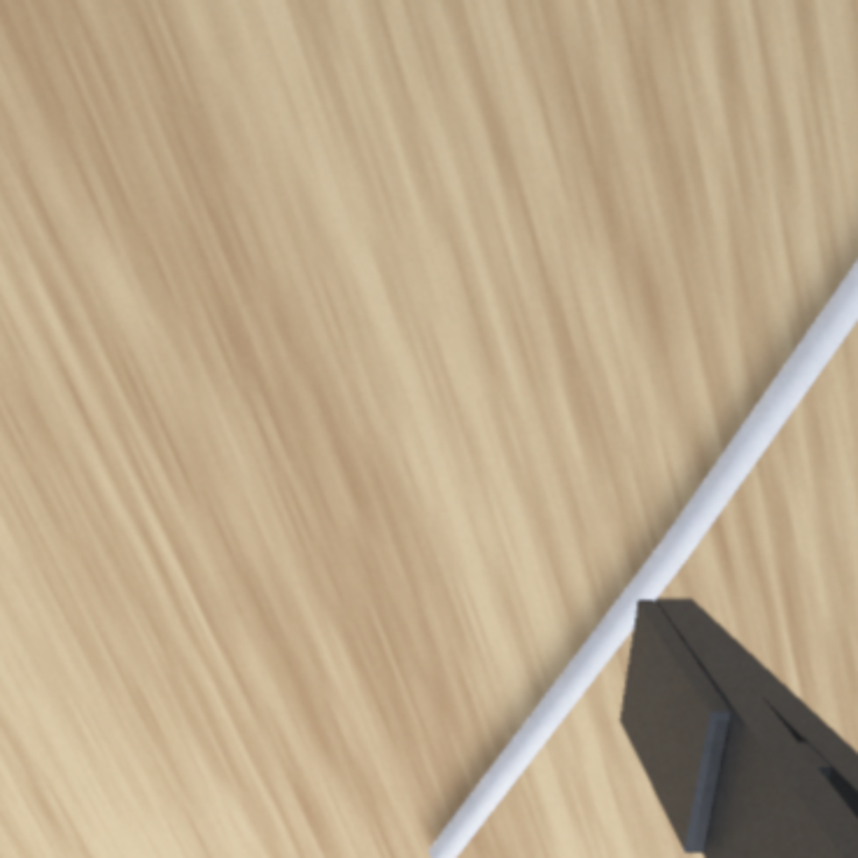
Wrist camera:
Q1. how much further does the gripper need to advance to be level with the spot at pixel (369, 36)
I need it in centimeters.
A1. 7.1 centimeters ahead.

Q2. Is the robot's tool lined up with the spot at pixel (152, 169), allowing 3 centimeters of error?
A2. No.

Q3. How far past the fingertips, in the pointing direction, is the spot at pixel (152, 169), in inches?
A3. Around 2.9 inches forward.

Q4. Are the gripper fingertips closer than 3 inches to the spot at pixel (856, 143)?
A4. No.

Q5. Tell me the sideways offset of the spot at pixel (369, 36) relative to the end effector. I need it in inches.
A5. Close to 0.8 inches right.

